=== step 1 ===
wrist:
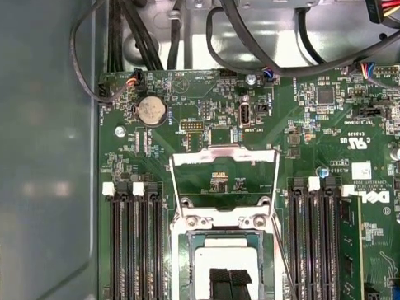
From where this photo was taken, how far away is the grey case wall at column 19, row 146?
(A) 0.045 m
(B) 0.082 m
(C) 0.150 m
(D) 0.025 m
(C) 0.150 m
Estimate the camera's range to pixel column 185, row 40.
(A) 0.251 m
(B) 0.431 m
(A) 0.251 m
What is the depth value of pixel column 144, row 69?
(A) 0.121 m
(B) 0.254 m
(B) 0.254 m
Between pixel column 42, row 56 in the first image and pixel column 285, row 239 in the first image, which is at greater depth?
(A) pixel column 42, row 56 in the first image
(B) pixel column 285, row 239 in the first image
(B) pixel column 285, row 239 in the first image
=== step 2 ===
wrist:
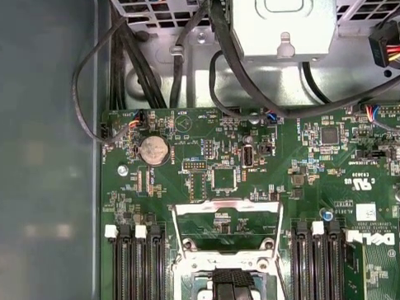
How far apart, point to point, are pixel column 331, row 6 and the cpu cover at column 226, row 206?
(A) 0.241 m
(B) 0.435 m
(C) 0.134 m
(C) 0.134 m
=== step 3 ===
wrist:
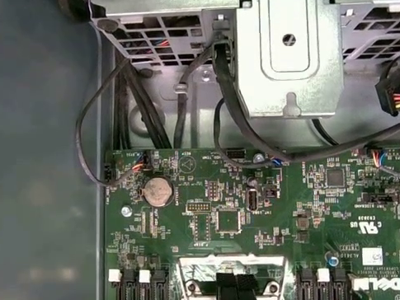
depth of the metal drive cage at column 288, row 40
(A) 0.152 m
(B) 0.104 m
(A) 0.152 m
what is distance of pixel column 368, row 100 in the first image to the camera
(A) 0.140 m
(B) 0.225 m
(B) 0.225 m
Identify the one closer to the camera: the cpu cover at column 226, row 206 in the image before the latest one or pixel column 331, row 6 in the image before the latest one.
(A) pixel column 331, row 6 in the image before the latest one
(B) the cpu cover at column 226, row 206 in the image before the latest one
(A) pixel column 331, row 6 in the image before the latest one
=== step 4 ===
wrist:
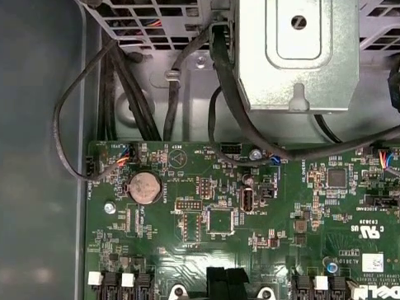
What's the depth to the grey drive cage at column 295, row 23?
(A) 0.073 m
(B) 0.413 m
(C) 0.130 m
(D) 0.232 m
(C) 0.130 m
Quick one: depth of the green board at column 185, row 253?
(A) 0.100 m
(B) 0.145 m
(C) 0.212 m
(C) 0.212 m
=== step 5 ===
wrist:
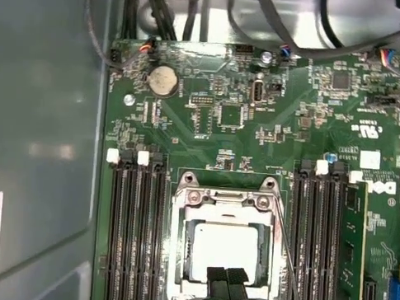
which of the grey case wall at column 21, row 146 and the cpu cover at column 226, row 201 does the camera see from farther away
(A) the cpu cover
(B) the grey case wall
(A) the cpu cover
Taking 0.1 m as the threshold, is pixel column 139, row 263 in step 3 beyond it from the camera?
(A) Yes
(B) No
(A) Yes
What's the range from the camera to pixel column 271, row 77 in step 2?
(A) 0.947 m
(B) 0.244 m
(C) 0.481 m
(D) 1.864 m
(B) 0.244 m
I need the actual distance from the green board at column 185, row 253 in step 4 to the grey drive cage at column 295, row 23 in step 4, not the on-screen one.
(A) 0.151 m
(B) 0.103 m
(A) 0.151 m
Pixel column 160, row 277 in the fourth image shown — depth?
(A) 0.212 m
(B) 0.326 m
(A) 0.212 m
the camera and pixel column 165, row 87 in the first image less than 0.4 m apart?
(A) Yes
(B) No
(A) Yes
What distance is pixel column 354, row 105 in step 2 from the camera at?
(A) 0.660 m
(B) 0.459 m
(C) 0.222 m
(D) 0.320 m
(C) 0.222 m
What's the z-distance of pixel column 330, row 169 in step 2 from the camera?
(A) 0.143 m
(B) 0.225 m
(B) 0.225 m
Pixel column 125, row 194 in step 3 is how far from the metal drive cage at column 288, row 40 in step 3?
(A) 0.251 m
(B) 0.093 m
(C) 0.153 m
(C) 0.153 m
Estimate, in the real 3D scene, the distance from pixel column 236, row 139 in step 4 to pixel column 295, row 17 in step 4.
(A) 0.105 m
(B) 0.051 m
(A) 0.105 m
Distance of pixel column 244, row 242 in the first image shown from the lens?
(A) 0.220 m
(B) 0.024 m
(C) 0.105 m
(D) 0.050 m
(A) 0.220 m
